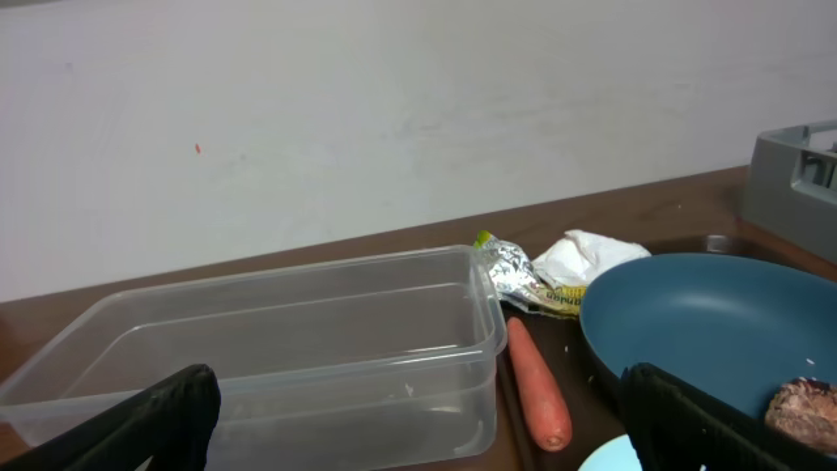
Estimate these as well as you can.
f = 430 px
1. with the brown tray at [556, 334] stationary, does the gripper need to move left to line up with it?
No
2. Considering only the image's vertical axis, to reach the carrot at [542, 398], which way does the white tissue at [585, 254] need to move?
down
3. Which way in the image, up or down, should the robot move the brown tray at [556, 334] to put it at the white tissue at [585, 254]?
up
